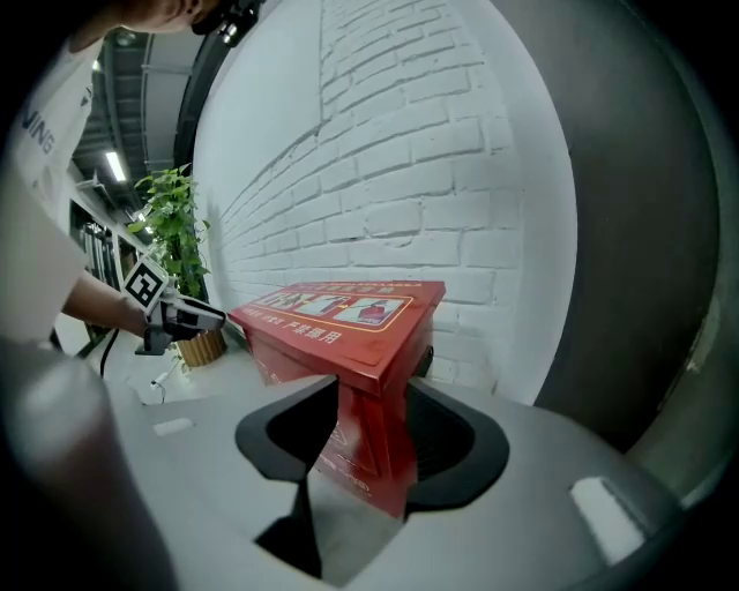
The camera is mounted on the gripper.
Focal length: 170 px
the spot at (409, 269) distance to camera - 323 mm
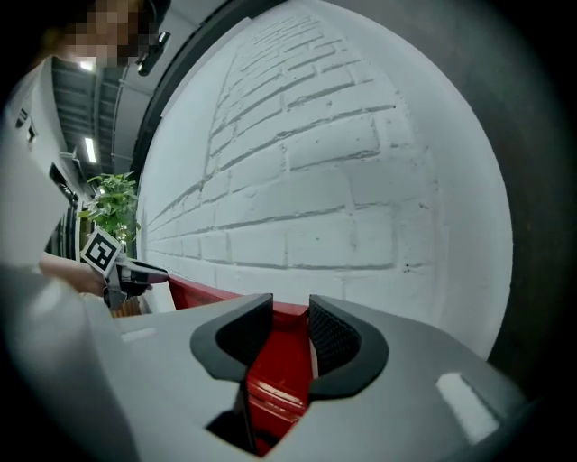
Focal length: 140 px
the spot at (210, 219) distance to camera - 263 mm
